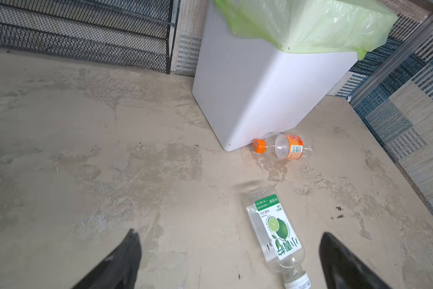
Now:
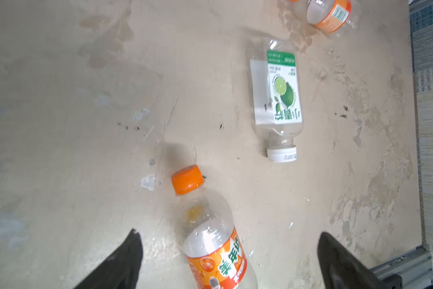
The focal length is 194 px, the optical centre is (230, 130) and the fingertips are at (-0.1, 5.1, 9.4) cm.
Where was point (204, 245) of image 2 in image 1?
out of view
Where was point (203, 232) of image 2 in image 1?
out of view
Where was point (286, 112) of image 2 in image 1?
[286, 244]
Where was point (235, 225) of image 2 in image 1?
out of view
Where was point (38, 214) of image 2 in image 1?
out of view
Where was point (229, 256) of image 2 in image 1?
out of view
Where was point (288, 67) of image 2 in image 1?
[274, 206]
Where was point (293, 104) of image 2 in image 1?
[289, 235]
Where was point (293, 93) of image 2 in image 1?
[285, 224]
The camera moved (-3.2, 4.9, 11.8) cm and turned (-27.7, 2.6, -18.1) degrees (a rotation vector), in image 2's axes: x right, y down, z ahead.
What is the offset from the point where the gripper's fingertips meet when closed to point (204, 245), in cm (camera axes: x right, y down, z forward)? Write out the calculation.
Match in image 1: out of view, so can't triangulate
Estimated depth: about 17.9 cm
Right of the camera: about -2.4 cm
Down from the camera: about 10.0 cm
Offset = (right, down, depth) - fingertips = (-2.4, 10.0, 17.9) - (-0.1, 5.1, 9.4) = (-2.3, 4.9, 8.5) cm
Between the fingers? no
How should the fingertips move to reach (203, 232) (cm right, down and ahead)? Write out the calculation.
Match in image 1: out of view, so can't triangulate
Estimated depth: about 18.0 cm
Right of the camera: about -2.5 cm
Down from the camera: about 8.9 cm
Offset = (right, down, depth) - fingertips = (-2.5, 8.9, 18.0) - (-0.1, 5.1, 9.4) = (-2.4, 3.8, 8.6) cm
Between the fingers? no
